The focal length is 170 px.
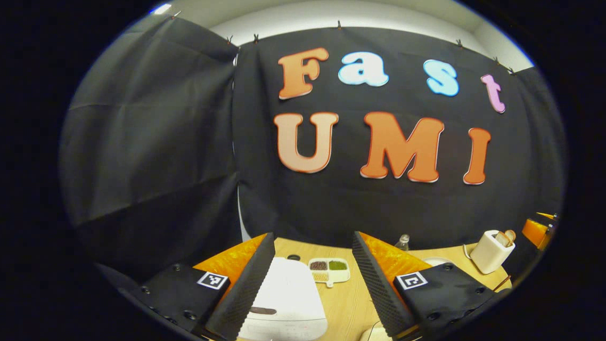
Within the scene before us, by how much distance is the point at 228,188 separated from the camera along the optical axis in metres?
0.938

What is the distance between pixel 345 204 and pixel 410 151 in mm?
406

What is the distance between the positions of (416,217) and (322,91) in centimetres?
81.4

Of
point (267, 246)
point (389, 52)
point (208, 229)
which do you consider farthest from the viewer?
point (208, 229)

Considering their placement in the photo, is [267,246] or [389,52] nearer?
[267,246]

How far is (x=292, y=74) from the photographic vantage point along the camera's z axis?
2.541 feet

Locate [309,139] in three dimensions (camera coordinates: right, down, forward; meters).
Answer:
(0.028, -0.170, 0.802)

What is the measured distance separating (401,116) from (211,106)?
3.054 feet

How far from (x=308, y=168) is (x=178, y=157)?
62.0 centimetres

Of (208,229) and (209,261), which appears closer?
(209,261)

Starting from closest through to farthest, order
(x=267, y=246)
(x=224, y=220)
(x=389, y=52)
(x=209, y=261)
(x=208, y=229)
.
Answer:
1. (x=209, y=261)
2. (x=267, y=246)
3. (x=389, y=52)
4. (x=208, y=229)
5. (x=224, y=220)

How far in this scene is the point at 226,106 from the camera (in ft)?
2.826

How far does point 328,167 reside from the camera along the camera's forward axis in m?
0.778

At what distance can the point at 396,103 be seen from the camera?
602mm

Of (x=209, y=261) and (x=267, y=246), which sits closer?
(x=209, y=261)

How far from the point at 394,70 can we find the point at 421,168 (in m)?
0.529

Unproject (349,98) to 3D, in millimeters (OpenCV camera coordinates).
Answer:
(205, -369, 688)

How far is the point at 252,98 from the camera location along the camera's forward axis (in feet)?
2.896

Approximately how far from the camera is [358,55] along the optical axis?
0.623m

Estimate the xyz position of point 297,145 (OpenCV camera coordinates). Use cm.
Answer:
(-2.6, -14.2, 83.1)

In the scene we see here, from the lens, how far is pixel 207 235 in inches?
29.92

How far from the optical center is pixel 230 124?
91.7 centimetres

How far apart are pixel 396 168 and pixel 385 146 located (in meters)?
0.120
